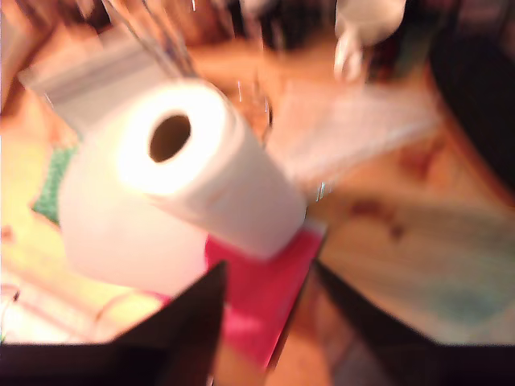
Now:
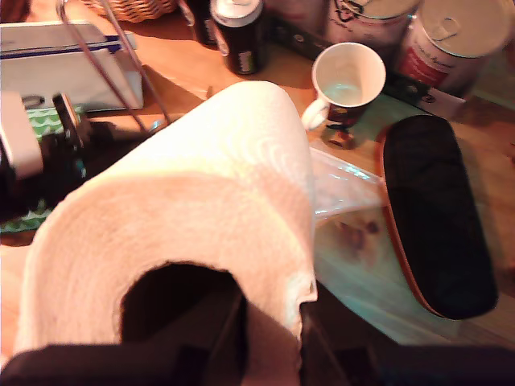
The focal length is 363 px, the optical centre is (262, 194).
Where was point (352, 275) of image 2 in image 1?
[423, 200]
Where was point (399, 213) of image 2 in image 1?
[461, 116]
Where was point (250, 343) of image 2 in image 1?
moved
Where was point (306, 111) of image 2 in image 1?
[337, 47]
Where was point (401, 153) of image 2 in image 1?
[448, 58]
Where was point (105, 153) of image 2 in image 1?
hidden
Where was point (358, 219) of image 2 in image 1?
[419, 143]
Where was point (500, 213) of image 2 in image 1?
out of view
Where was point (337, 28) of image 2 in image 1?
out of view
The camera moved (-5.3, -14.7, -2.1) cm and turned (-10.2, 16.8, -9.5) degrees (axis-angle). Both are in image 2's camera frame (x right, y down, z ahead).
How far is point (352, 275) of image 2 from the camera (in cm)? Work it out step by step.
Match in image 1: (423, 200)
Lens distortion: small
Corrected for the turn = (423, 200) rotated by (10.2, -16.8, 9.5) degrees = (310, 153)
Shift in y = 153 - 275 = -122 px
Pixels from centre = 153 - 194 = -41 px
Depth = (focal length * move down - pixels from centre * move ahead) / shift = (363 * (-14.7) - (-41) * (-2.1)) / (-122) = (-5336.1 - 86.1) / (-122) = -5422.2 / (-122) = 44.4 cm
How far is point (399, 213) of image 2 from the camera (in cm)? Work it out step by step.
Match in image 1: (461, 116)
Lens distortion: small
Corrected for the turn = (461, 116) rotated by (10.2, -16.8, 9.5) degrees = (359, 82)
Shift in y = 82 - 213 = -131 px
Pixels from centre = 82 - 194 = -112 px
Depth = (focal length * move down - pixels from centre * move ahead) / shift = (363 * (-14.7) - (-112) * (-2.1)) / (-131) = (-5336.1 - 235.2) / (-131) = -5571.3 / (-131) = 42.5 cm
